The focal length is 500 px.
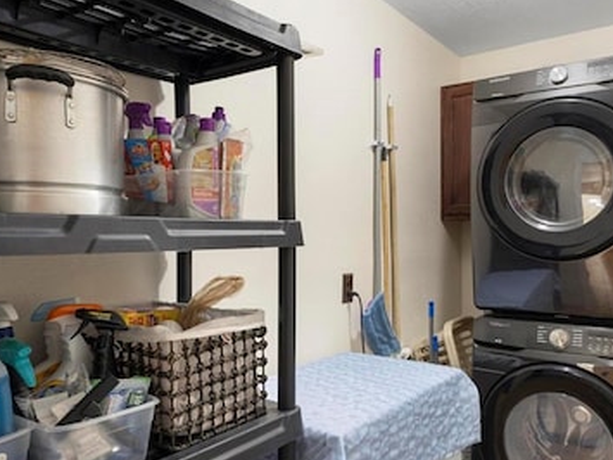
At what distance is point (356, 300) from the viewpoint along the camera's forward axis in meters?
2.09

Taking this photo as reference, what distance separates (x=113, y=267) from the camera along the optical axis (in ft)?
4.23

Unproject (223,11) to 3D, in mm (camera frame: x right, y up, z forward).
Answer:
(-141, 385, 917)

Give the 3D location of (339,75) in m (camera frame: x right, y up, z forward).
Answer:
(0.14, 0.63, 2.04)

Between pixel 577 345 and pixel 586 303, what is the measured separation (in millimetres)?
158

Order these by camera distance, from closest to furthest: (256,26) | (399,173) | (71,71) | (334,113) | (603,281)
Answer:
(71,71), (256,26), (603,281), (334,113), (399,173)

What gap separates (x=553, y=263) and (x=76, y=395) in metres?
1.65

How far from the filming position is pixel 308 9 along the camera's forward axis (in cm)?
190

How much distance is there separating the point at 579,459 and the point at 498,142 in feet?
4.13

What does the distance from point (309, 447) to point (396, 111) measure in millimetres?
1708

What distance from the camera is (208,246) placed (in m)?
0.87

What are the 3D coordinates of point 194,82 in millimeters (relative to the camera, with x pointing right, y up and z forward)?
(-289, 389, 1375)

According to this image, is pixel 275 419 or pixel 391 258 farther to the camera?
pixel 391 258

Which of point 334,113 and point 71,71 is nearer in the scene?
point 71,71

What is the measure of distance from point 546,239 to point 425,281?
33.4 inches

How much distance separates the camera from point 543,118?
1.85m

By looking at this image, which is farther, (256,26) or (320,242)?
(320,242)

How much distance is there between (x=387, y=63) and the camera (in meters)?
2.34

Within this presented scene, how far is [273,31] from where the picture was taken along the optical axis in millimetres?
1007

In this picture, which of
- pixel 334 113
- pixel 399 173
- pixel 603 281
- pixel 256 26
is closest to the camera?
pixel 256 26

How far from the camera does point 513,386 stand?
72.1 inches

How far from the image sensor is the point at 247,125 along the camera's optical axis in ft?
5.34

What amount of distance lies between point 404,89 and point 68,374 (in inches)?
80.0
